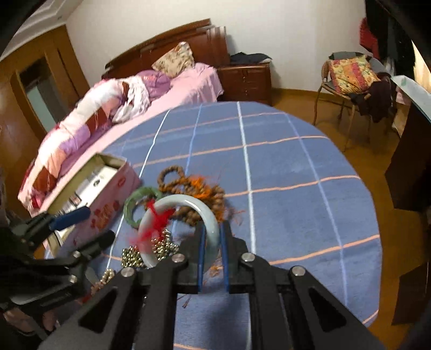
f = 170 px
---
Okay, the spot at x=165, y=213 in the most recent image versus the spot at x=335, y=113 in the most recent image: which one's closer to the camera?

The spot at x=165, y=213 in the most recent image.

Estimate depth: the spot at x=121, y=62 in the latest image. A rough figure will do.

1.61 metres.

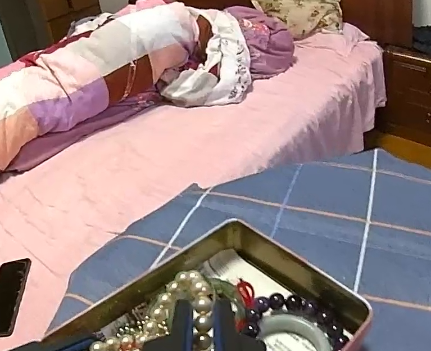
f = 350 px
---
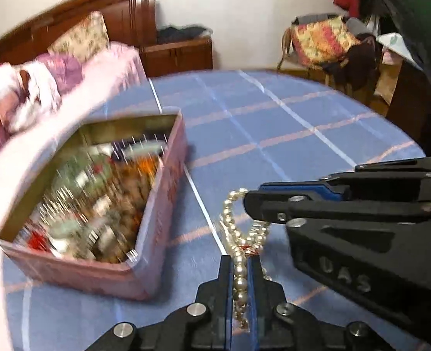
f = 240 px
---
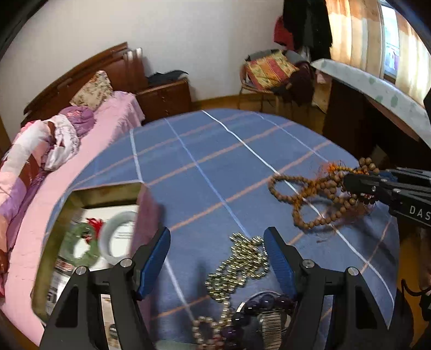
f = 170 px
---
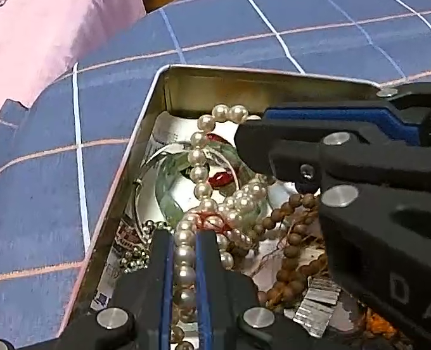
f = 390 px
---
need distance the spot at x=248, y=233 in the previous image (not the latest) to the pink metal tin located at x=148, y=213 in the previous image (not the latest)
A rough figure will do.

0.11 metres.

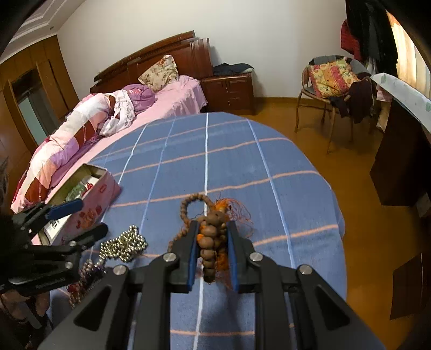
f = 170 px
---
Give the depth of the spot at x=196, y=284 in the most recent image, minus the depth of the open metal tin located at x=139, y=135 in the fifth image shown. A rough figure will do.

-0.06 metres.

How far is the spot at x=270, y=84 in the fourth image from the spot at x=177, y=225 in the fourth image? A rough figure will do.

1.35 metres.

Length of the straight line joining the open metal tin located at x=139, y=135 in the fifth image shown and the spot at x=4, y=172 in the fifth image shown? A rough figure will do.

0.11 metres.

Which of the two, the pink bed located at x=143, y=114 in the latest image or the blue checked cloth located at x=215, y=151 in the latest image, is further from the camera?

The pink bed.

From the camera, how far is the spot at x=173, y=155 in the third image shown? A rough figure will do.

0.23 metres.

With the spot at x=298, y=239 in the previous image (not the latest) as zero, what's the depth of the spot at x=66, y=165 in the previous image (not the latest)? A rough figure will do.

0.04 metres.

